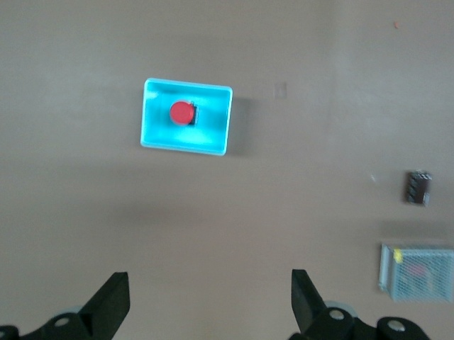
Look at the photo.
The left/right gap between the gripper fingers and the red button measures 6.4 cm left.
Only counting the approach direction, the cyan bin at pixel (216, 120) is forward of the fingertip plane by 36.4 cm.
In the gripper's forward direction, the gap from the tips to the red button measures 28.3 cm.
